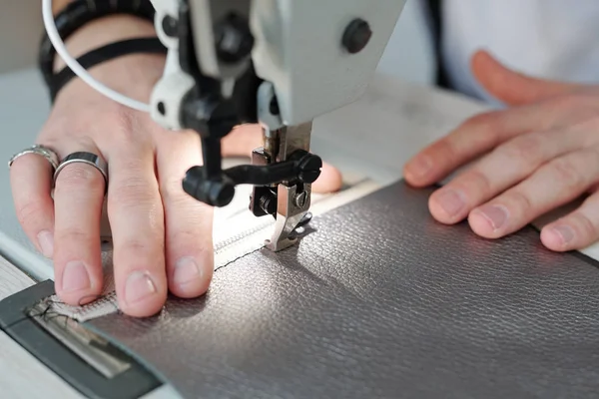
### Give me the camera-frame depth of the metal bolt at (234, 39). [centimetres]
35.9 centimetres

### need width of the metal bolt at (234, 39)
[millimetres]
17 millimetres

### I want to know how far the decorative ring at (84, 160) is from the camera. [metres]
0.458 metres

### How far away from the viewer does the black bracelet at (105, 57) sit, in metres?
0.521 metres

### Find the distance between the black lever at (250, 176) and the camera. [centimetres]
39.6 centimetres

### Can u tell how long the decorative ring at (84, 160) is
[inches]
0.8 inches

